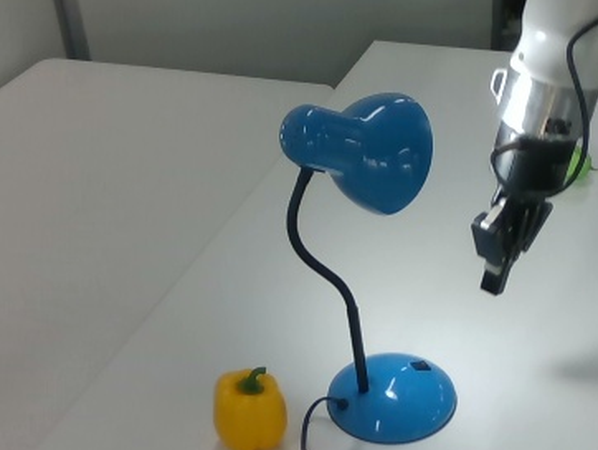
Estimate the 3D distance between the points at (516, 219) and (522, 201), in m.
0.019
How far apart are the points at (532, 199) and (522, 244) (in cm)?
5.2
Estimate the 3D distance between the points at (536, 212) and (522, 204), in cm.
2.4
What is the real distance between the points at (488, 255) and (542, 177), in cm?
9.8
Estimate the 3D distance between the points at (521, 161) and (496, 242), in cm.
8.0
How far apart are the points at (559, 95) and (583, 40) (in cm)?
5.1
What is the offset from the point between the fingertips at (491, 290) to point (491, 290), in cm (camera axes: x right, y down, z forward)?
-0.2, 0.0, -1.4
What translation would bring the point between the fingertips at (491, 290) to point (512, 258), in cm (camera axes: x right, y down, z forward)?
1.9, -3.1, -2.3
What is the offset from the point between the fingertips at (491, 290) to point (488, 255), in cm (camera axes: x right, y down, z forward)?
-0.9, -3.3, -4.6
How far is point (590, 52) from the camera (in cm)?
88.3
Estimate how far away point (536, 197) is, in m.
0.997
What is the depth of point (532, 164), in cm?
93.5
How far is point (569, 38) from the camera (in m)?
0.873
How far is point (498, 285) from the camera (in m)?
1.029
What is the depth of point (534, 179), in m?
0.942
